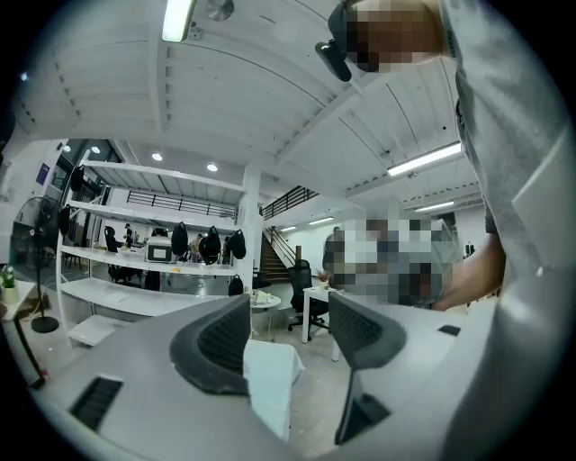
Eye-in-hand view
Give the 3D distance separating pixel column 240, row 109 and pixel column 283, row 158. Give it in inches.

Around 36.6 in.

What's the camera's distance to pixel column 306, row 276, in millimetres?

Around 2254 mm.

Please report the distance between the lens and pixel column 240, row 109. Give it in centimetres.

Around 129.2 cm.

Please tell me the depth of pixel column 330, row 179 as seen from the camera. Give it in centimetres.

Around 280.3 cm.

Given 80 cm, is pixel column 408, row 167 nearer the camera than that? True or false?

False.

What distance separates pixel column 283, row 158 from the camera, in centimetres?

Around 199.4 cm.

